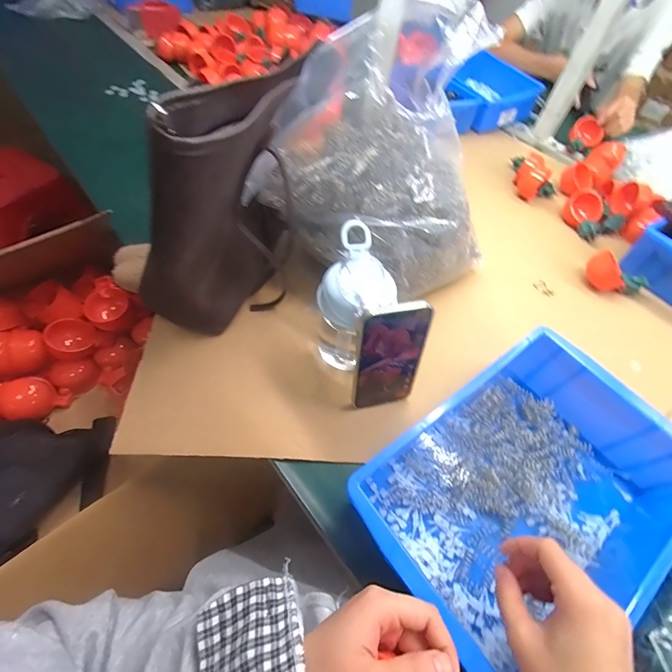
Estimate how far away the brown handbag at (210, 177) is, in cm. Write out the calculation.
Edges: (236, 80), (213, 336)
Physical size parallel to the image plane ~ 28.5 cm
Apparent size = sqrt((236 - 213)**2 + (336 - 80)**2) = 257 px
Focal length ~ 360 px
Distance = focal length * physical size / apparent size = 360 * 28.5 / 257 = 39.9 cm
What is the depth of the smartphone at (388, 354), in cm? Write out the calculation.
Edges: (402, 303), (376, 406)
Physical size parallel to the image plane ~ 11.1 cm
Apparent size = sqrt((402 - 376)**2 + (406 - 303)**2) = 106 px
Distance = focal length * physical size / apparent size = 360 * 11.1 / 106 = 37.7 cm
